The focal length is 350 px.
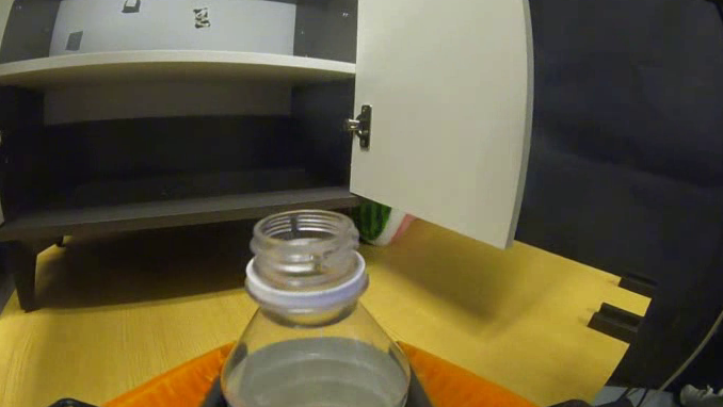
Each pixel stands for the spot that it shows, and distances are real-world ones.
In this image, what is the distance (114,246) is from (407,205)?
48.2 cm

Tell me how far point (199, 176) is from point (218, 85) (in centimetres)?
18.9

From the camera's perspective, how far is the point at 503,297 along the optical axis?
42.1 cm

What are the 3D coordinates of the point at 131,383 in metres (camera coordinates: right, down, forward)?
(-0.195, 0.183, 0.209)

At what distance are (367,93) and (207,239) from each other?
1.250 ft

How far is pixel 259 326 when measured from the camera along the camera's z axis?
101mm

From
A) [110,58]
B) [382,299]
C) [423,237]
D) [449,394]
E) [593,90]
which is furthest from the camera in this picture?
[593,90]

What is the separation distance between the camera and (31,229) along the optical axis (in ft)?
0.785

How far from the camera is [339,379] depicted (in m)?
0.092

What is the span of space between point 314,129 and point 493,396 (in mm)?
528

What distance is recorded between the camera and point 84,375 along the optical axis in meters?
0.195

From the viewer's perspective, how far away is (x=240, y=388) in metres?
0.090

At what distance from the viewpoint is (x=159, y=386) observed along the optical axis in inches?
3.43

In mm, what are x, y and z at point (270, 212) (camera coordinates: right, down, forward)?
(-114, 13, 414)

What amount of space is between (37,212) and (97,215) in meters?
0.102

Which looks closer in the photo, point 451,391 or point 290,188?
point 451,391

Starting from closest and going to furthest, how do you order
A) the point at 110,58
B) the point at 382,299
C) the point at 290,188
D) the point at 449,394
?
the point at 449,394 < the point at 110,58 < the point at 382,299 < the point at 290,188

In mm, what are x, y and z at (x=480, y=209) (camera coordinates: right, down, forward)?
(106, 6, 290)

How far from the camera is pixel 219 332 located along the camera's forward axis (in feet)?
1.016

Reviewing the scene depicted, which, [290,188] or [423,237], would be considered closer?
[290,188]

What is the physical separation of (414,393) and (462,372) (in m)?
0.025

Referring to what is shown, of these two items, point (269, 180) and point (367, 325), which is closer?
point (367, 325)

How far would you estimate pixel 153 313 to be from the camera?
31.9 cm
